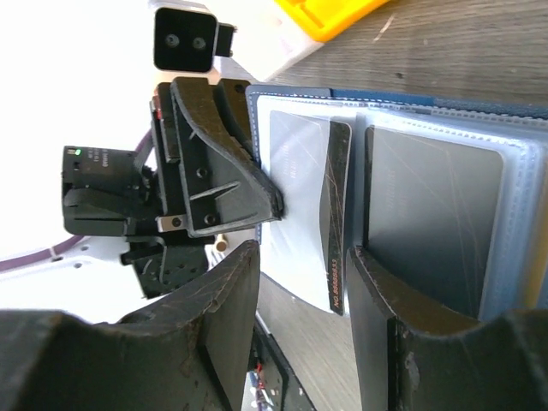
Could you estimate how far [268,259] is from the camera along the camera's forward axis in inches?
7.75

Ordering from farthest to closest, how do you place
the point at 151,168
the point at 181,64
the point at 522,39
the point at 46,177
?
the point at 46,177 → the point at 151,168 → the point at 181,64 → the point at 522,39

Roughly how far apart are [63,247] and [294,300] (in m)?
0.233

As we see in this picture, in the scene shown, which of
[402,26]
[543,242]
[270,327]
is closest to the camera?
[543,242]

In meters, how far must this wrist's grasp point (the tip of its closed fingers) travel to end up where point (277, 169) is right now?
0.045

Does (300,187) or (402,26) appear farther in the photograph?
(402,26)

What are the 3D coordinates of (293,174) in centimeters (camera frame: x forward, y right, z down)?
(16.6, 0.9, -1.4)

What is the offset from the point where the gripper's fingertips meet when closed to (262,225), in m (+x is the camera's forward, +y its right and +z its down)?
(0.047, -0.017, -0.007)

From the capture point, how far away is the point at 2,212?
640 millimetres

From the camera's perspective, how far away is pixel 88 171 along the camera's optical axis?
11.28 inches

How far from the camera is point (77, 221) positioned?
0.300 m

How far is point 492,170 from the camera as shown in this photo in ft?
0.288

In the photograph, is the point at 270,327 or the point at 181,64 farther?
the point at 270,327

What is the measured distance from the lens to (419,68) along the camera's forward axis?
210 millimetres

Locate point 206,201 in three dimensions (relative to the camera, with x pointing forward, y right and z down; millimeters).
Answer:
(233, -41, -2)

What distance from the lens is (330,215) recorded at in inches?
5.81

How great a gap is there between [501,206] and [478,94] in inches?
4.46

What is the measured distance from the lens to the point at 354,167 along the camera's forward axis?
0.134 meters

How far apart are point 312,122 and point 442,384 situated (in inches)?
4.57

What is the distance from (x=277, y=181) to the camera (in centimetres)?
17.8

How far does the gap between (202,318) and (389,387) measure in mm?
37

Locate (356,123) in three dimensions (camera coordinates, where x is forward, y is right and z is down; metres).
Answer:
(0.129, 0.030, -0.029)

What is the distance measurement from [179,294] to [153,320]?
0.022 metres

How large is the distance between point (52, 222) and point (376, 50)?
630 mm

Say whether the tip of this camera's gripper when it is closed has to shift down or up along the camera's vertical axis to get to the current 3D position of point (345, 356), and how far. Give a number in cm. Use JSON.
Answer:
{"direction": "down", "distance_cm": 11.8}

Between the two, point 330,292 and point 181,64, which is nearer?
point 330,292

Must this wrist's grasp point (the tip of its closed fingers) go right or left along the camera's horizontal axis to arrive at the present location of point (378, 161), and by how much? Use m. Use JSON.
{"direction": "right", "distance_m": 0.024}
